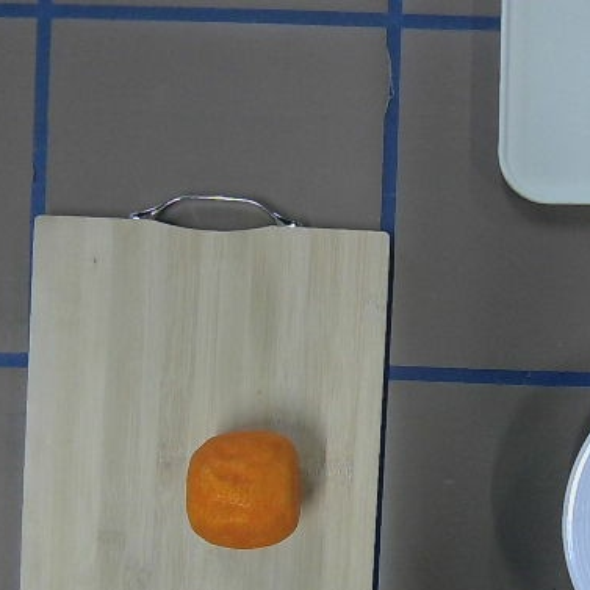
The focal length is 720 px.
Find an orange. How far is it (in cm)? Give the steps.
Pixel: (241, 484)
Endpoints: (243, 431), (243, 548)
Span in pixels = 548 - 431 = 117 px
True span ≈ 7.2 cm
Depth = focal length × true span / span in pixels = 720 × 7.2 / 117 = 44.3 cm
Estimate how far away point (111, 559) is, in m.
0.501
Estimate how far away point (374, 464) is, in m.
0.496
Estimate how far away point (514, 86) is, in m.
0.489
